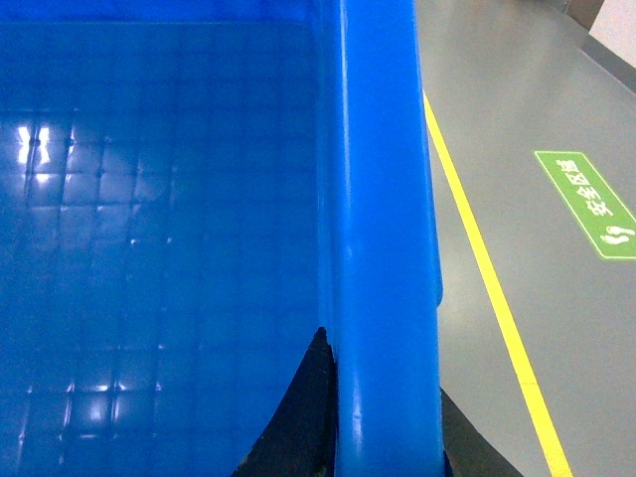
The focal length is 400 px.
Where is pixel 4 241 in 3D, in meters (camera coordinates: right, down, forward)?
(-0.183, -0.003, 0.226)

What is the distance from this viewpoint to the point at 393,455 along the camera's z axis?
61mm

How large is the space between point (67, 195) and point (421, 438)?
0.817 ft

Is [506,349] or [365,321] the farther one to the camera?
[506,349]

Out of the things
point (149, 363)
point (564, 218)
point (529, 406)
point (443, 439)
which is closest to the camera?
point (443, 439)

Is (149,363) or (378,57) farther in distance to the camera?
(149,363)

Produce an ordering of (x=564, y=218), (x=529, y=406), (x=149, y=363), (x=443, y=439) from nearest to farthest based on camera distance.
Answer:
(x=443, y=439) < (x=149, y=363) < (x=529, y=406) < (x=564, y=218)

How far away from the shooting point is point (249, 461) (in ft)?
0.199

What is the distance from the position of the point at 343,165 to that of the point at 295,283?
160 mm

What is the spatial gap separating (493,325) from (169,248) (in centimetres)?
135.0

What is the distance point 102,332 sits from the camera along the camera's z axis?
0.216m

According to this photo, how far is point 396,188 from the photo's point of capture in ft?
0.229

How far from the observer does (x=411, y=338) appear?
66mm

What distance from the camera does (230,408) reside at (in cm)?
20.8

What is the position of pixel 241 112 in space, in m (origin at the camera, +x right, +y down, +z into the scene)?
(-0.053, -0.084, 0.250)

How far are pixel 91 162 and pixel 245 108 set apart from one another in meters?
0.099

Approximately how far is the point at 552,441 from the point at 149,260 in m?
1.258

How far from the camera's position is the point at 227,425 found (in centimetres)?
20.6

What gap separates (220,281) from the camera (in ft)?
0.738

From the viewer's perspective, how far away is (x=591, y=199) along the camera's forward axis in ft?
5.691

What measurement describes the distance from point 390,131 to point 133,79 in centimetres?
24.0

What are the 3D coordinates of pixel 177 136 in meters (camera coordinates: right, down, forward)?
(-0.092, -0.068, 0.246)

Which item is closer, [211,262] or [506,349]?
[211,262]
